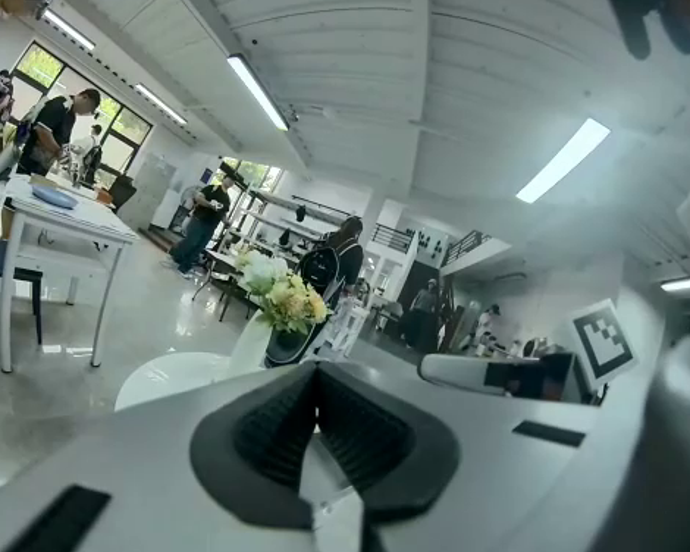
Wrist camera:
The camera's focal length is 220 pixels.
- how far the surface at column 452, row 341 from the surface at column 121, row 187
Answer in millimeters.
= 6875
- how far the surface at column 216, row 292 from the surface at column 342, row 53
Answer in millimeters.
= 3438
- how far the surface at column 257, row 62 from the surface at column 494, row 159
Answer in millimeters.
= 2937
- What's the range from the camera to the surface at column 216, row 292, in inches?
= 118.9
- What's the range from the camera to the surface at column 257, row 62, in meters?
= 1.716
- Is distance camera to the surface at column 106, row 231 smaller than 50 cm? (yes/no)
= No.
